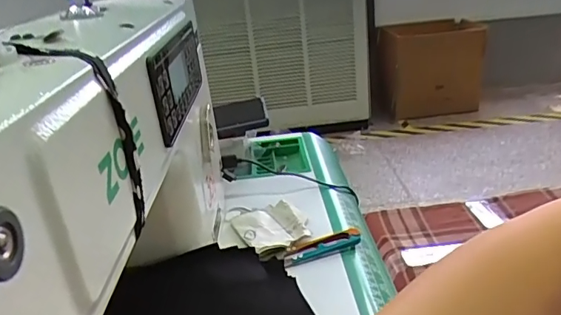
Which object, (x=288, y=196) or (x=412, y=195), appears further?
(x=412, y=195)

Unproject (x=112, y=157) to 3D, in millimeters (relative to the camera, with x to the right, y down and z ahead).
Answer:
(-69, 0, 203)

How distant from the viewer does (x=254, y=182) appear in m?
0.58

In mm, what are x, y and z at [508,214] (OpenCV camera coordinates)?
(504, 127, 1099)

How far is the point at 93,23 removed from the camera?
329 mm

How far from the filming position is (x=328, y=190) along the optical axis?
1.843ft

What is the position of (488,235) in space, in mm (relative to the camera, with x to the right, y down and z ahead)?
(131, 49, 313)

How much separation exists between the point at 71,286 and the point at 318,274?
0.928 ft

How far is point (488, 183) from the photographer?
2615 millimetres

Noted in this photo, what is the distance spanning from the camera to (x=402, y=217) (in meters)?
1.11

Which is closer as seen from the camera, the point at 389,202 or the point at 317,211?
the point at 317,211

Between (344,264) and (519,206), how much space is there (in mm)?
826

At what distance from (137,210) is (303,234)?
24.9cm

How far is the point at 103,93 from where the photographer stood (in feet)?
0.66

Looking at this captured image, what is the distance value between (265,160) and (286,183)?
0.423 ft

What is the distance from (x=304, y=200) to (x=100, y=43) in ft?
1.01

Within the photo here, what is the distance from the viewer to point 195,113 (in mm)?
421

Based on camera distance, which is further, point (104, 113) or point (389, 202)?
point (389, 202)

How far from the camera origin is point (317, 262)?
0.43 metres

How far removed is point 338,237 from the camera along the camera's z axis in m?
0.45

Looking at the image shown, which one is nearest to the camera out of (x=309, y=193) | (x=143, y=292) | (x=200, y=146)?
(x=143, y=292)

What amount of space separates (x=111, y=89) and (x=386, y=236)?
901 mm

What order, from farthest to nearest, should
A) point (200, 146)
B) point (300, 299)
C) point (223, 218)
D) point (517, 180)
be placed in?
1. point (517, 180)
2. point (223, 218)
3. point (200, 146)
4. point (300, 299)
